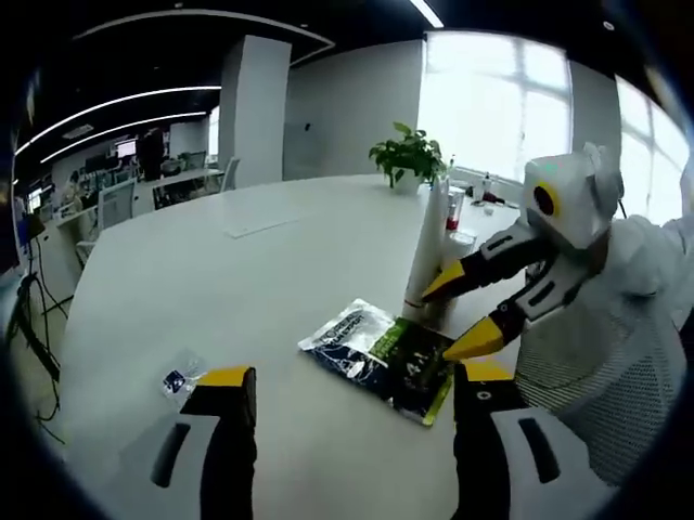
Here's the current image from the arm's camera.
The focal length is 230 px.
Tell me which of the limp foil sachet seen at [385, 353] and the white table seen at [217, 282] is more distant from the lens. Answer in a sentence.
That's the white table.

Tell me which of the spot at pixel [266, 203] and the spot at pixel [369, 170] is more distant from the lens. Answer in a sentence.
That's the spot at pixel [369, 170].

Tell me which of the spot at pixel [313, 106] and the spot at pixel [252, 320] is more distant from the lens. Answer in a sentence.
That's the spot at pixel [313, 106].

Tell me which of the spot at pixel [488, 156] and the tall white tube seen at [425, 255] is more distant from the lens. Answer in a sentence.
That's the spot at pixel [488, 156].

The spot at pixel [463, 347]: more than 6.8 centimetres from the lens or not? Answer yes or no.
yes

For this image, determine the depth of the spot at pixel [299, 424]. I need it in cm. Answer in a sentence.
It's 15.7 centimetres away.

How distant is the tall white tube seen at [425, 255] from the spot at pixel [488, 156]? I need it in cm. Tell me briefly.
244.6 centimetres

